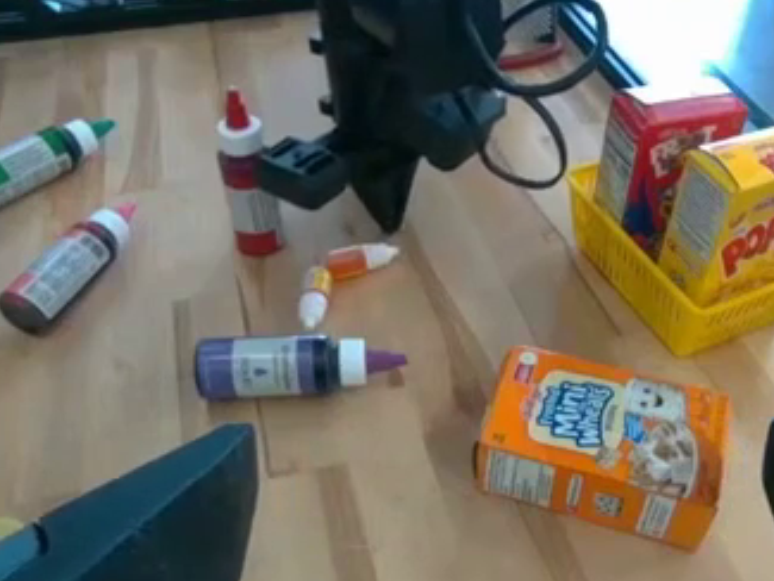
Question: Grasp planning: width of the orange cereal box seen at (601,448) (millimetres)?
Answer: 83 millimetres

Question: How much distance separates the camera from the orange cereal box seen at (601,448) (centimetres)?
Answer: Depth: 38.8 centimetres.

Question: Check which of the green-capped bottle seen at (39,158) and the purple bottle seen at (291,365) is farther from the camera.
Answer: The green-capped bottle is farther.

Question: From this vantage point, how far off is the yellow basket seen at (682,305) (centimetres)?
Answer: Depth: 46.0 centimetres.

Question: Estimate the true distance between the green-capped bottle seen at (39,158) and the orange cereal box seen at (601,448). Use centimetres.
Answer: ~46.8 centimetres

